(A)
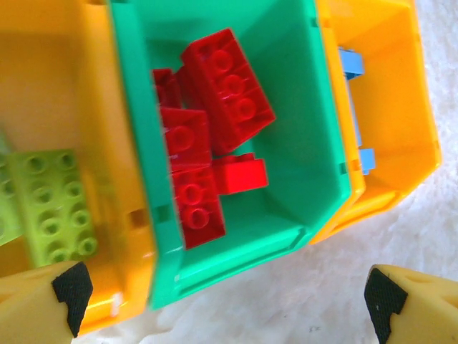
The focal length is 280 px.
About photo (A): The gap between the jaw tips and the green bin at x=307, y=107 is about 12.2 cm.
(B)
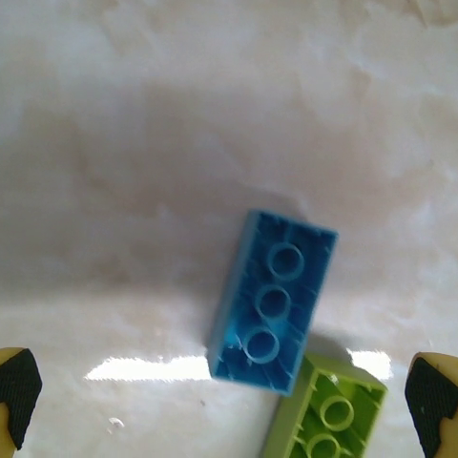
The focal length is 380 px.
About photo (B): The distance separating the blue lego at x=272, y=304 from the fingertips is 5.1 cm.
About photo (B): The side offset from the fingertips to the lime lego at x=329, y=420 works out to 4.3 cm right.
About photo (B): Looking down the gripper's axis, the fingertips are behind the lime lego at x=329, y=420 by 3.1 cm.
